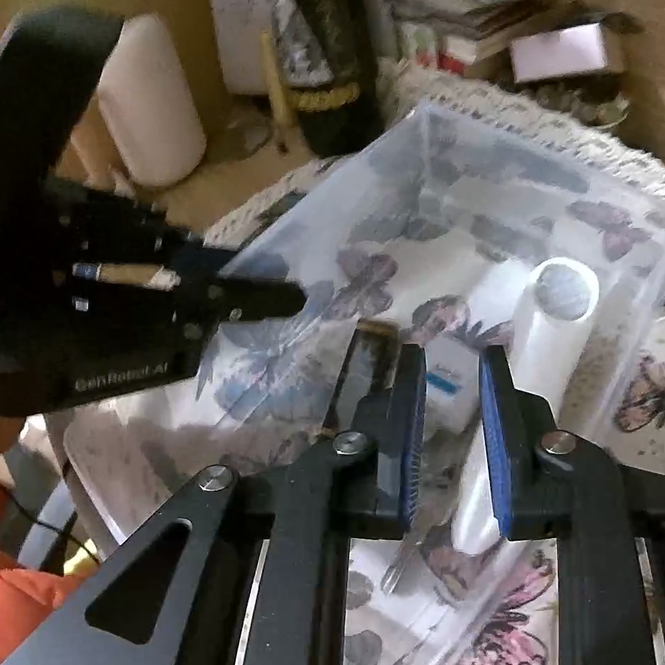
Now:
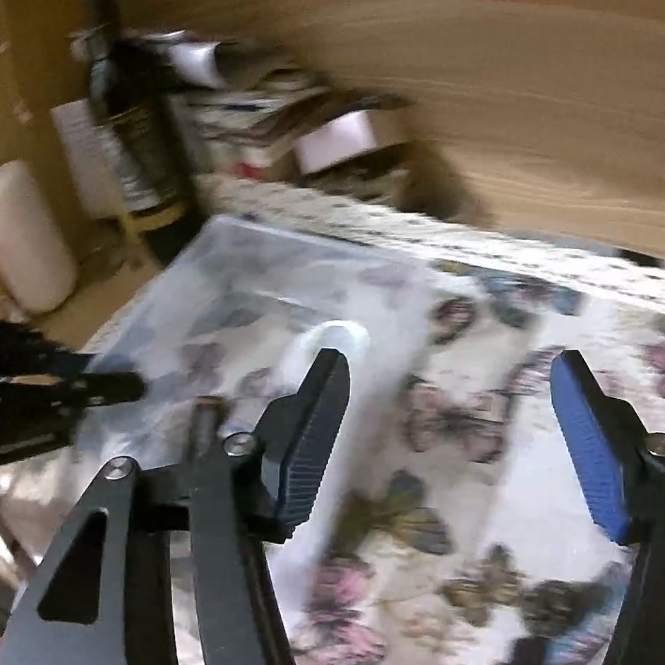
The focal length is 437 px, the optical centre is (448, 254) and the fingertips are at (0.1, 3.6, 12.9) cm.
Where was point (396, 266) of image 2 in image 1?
[612, 207]
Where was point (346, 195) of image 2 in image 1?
[564, 113]
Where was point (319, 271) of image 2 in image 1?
[522, 193]
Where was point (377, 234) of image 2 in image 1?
[594, 165]
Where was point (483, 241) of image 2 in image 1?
out of view
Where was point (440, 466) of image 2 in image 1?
[645, 451]
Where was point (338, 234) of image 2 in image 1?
[549, 156]
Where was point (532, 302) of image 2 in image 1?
out of view
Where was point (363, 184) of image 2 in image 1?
[581, 106]
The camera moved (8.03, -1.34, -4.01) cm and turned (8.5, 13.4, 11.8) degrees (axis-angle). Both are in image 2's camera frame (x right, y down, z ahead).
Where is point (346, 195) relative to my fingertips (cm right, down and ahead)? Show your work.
Same point in image 1: (564, 113)
Lens distortion: too large to triangulate
Estimated depth ≈ 35.5 cm
Right of the camera ≈ -8.5 cm
Down from the camera ≈ -4.9 cm
From the fingertips = (right, down, depth) - fingertips = (-8.5, -4.9, 35.5) - (0.1, 3.6, 12.9) = (-8.6, -8.5, 22.6) cm
Between the fingers? no
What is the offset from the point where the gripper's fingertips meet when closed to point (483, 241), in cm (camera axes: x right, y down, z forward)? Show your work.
Same point in image 1: out of view, so can't triangulate
Estimated depth ≈ 34.6 cm
Right of the camera = (x - centre x) * depth / focal length = (483 - 448) * 34.6 / 437 = 2.8 cm
Down from the camera = (y - centre y) * depth / focal length = (241 - 254) * 34.6 / 437 = -1.0 cm
From the fingertips = (right, down, depth) - fingertips = (2.8, -1.0, 34.6) - (0.1, 3.6, 12.9) = (2.7, -4.6, 21.7) cm
Between the fingers? no
